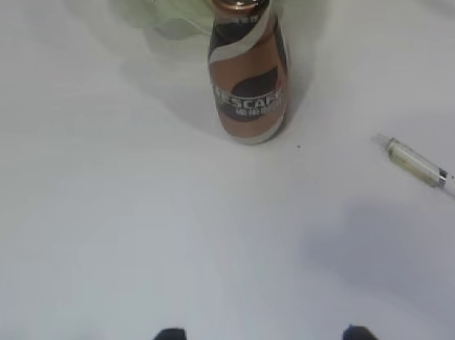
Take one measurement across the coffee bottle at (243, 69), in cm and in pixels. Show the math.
Real size ≈ 5.3 cm
Edge pixels: (209, 69), (287, 69)
Apparent size = 287 - 209 = 78 px
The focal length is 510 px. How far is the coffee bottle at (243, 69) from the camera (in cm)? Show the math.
Distance = focal length · real size / apparent size = 510 · 5.3 / 78 = 34.7 cm
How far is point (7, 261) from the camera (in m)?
0.392
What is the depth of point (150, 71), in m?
0.443
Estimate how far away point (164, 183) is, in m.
0.406
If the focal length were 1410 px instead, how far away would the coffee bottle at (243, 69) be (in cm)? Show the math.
Distance = focal length · real size / apparent size = 1410 · 5.3 / 78 = 95.8 cm
